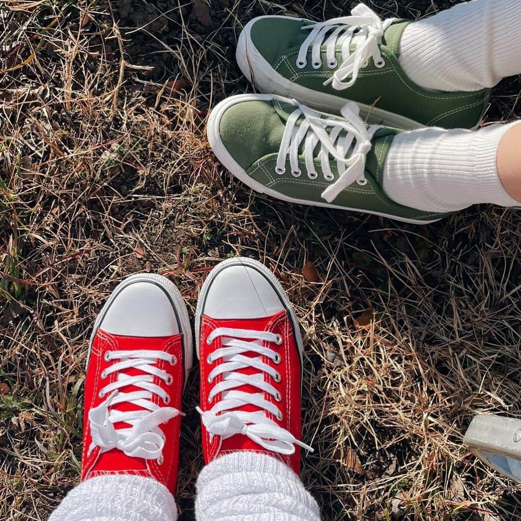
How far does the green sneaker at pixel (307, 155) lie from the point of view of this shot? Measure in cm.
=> 68.2 centimetres
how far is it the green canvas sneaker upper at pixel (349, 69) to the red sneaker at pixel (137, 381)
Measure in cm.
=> 35.1 centimetres
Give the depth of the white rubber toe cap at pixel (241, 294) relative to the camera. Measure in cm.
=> 70.0 centimetres
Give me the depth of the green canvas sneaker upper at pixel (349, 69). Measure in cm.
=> 66.4 centimetres
